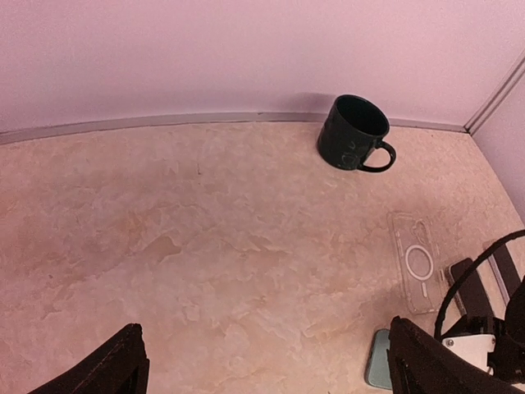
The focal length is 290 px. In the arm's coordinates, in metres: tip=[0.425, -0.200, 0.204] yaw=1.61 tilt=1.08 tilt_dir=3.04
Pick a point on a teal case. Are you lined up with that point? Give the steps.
Teal case: pixel (378, 371)
Where the gripper would land if it went straight down: (218, 362)
Gap right in the picture ~ 0.179 m
Gap up in the picture ~ -0.022 m
Picture right, in the arm's axes = (cos(yaw), sin(yaw)) = (cos(1.61), sin(1.61)) = (-0.039, 0.999)
Picture up, in the arm's axes = (-sin(yaw), cos(yaw)) = (-0.999, -0.039)
Move = gap right * picture right + gap up * picture up = 0.179 * (-0.039, 0.999) + (-0.022) * (-0.999, -0.039) = (0.015, 0.180) m
New position = tip + move = (0.425, -0.200) + (0.015, 0.180) = (0.440, -0.020) m
Length of the move = sqrt(0.015**2 + 0.180**2) = 0.181 m
Lined up (within 0.02 m)? 0.181 >= 0.02, so no
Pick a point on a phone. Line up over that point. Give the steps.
Phone: pixel (472, 301)
Where the gripper would land if it went straight down: (218, 362)
Gap right in the picture ~ 0.373 m
Gap up in the picture ~ 0.047 m
Picture right, in the arm's axes = (cos(yaw), sin(yaw)) = (cos(1.61), sin(1.61)) = (-0.039, 0.999)
Picture up, in the arm's axes = (-sin(yaw), cos(yaw)) = (-0.999, -0.039)
Move = gap right * picture right + gap up * picture up = 0.373 * (-0.039, 0.999) + 0.047 * (-0.999, -0.039) = (-0.061, 0.371) m
New position = tip + move = (0.425, -0.200) + (-0.061, 0.371) = (0.364, 0.171) m
Length of the move = sqrt((-0.061)**2 + 0.371**2) = 0.376 m
Lined up already (within 0.02 m)? 0.376 >= 0.02, so no
